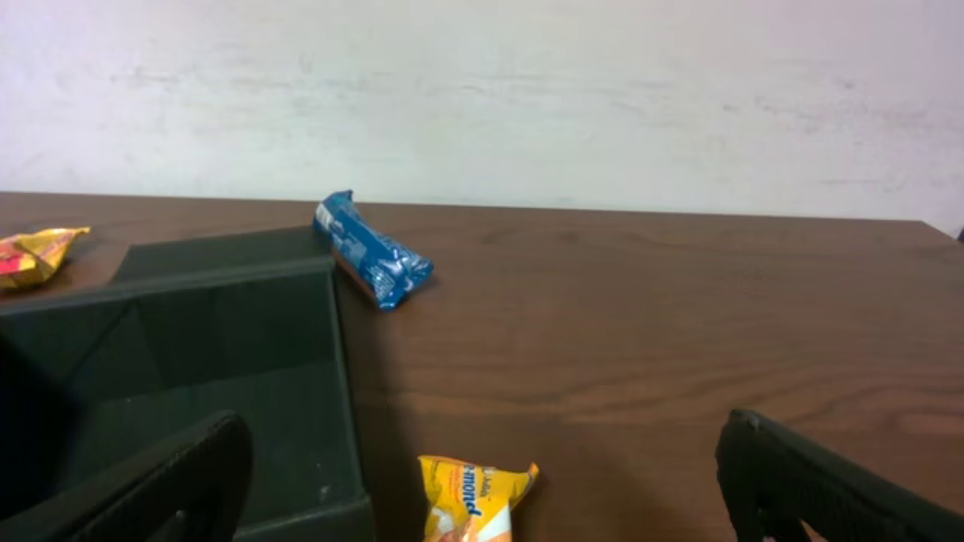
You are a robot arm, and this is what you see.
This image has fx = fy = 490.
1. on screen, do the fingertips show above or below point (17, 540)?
The fingertips appear above point (17, 540) in the shot.
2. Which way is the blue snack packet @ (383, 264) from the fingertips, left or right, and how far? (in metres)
I'd say 0.084 m left.
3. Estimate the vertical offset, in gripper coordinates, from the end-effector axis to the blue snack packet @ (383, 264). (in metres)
The up/down offset of the blue snack packet @ (383, 264) from the tool axis, in the end effector's frame, is 0.102 m down.
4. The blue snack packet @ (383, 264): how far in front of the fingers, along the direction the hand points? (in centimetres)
The blue snack packet @ (383, 264) is 31.6 cm ahead.
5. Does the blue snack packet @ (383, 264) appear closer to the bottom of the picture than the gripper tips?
No.
